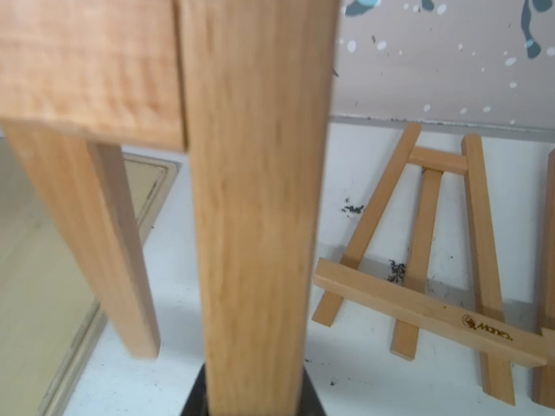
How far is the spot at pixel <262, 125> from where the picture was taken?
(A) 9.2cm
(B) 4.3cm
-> B
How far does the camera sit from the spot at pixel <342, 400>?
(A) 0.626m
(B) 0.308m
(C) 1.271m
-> B
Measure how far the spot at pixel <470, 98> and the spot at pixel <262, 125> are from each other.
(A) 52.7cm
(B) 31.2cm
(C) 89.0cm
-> A
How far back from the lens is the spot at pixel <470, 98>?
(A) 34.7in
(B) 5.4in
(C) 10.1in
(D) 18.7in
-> D
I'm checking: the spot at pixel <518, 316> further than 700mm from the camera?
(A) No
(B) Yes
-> A
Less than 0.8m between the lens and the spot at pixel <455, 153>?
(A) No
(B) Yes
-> B
